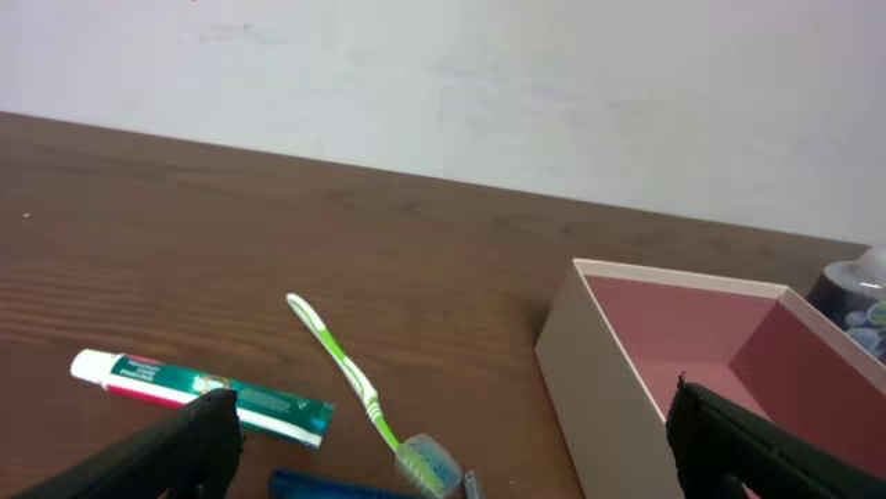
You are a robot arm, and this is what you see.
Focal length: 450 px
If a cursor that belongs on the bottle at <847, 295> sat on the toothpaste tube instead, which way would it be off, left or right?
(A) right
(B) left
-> (B) left
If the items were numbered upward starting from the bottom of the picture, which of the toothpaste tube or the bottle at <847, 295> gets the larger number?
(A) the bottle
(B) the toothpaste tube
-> (A) the bottle
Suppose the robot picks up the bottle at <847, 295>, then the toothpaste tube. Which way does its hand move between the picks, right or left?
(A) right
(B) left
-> (B) left
